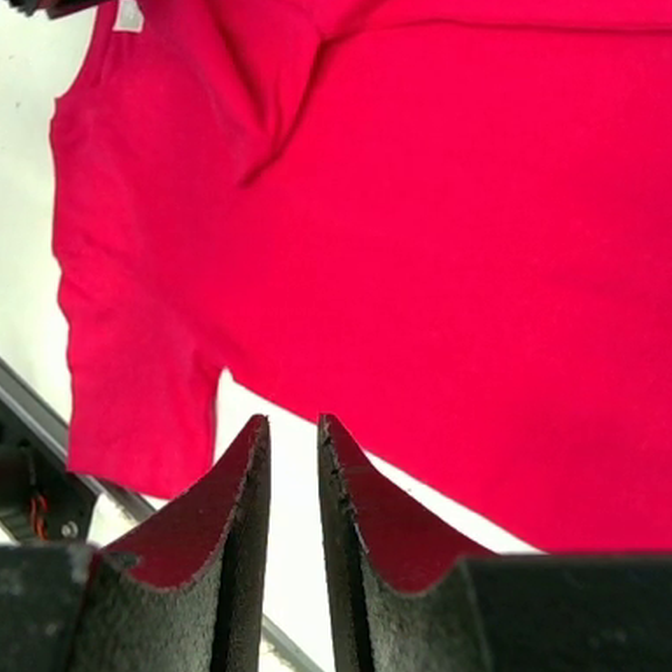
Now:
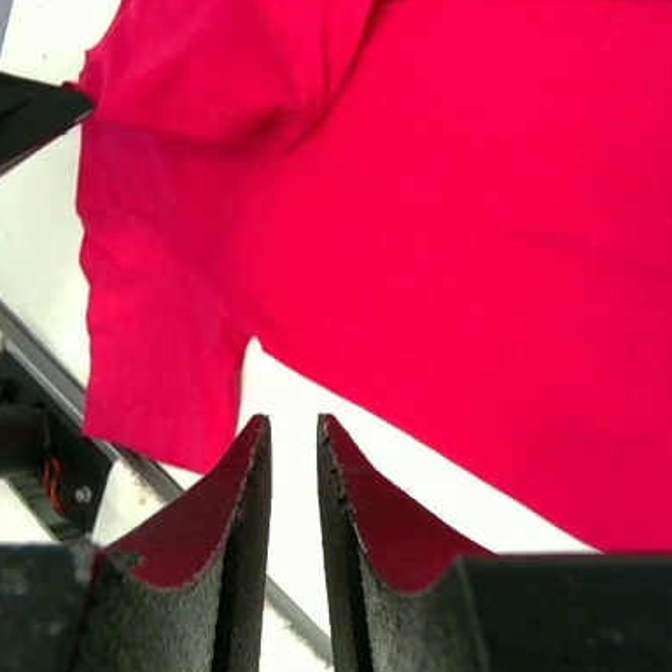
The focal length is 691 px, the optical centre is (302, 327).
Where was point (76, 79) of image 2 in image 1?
[48, 125]
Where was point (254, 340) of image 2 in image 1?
[226, 371]
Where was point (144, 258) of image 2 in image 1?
[119, 295]
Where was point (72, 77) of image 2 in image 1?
[45, 123]
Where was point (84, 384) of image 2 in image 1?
[67, 420]
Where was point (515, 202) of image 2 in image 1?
[460, 227]
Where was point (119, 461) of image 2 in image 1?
[104, 494]
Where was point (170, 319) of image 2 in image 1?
[146, 353]
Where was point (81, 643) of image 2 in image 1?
on the gripper
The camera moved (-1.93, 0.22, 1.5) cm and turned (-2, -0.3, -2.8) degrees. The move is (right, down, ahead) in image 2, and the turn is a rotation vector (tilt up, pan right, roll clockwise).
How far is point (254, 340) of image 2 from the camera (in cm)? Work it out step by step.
In image 1: (226, 371)
Lens distortion: small
Without the rotation = (226, 371) rotated by (2, 0.3, 2.8) degrees = (228, 343)
Shift in x = 228 − 254 = -26 px
Pixels from centre = 228 − 302 = -74 px
Depth = (focal length × move right − pixels from centre × move ahead) ÷ shift = (691 × (-1.93) − (-74) × 1.5) ÷ (-26) = (-1333.63 − (-111)) ÷ (-26) = -1222.63 ÷ (-26) = 47.0 cm
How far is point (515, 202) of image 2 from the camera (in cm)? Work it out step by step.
In image 1: (460, 227)
Lens distortion: small
Without the rotation = (460, 227) rotated by (2, 0.3, 2.8) degrees = (470, 210)
Shift in x = 470 − 515 = -45 px
Pixels from centre = 470 − 302 = 168 px
Depth = (focal length × move right − pixels from centre × move ahead) ÷ shift = (691 × (-1.93) − 168 × 1.5) ÷ (-45) = (-1333.63 − 252) ÷ (-45) = -1585.63 ÷ (-45) = 35.2 cm
